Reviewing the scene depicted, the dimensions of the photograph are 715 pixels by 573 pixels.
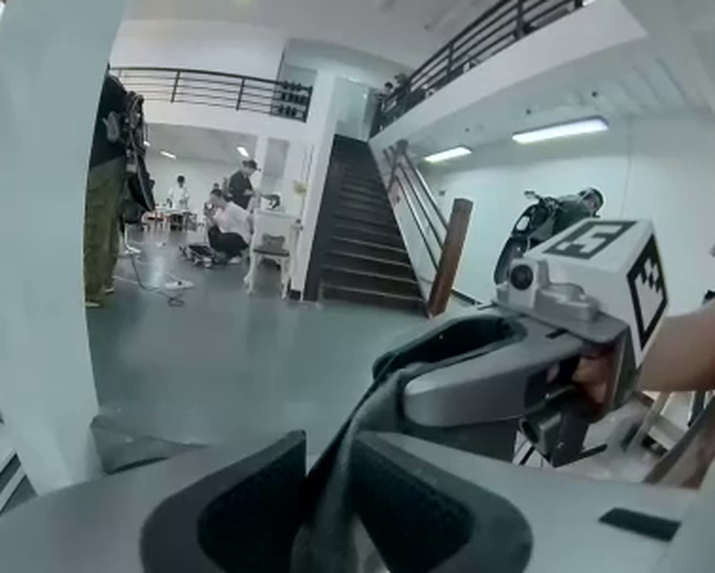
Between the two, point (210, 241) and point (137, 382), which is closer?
point (137, 382)

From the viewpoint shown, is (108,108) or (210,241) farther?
(210,241)

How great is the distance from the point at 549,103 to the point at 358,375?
310.6 cm

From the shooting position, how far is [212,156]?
17.895ft

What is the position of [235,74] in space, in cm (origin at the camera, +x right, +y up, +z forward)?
(-238.9, 441.9, 478.6)

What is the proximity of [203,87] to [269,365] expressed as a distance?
238.29 inches

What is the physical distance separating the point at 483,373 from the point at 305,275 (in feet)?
8.082

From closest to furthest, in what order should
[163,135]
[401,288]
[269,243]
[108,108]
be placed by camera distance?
[108,108], [269,243], [401,288], [163,135]

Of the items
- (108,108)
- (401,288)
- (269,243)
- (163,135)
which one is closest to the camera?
(108,108)

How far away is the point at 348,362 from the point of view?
5.357ft

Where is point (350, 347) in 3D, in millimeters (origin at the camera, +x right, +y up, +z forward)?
(-40, -398, 1847)

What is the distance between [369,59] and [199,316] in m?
6.931

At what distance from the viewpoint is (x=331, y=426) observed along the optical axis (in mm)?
1062

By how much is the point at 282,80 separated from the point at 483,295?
20.341ft

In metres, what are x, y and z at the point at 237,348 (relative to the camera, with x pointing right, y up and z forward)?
(-0.652, -0.342, 1.446)

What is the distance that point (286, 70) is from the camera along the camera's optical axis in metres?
5.616

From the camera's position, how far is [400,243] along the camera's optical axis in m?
3.708

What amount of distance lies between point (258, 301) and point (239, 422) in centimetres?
143.9

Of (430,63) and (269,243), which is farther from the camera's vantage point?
(430,63)

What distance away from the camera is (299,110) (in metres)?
5.626

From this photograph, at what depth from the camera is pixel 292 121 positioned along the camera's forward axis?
5.459 m

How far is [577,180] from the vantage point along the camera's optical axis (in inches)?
107.64

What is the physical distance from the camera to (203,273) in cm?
265.7
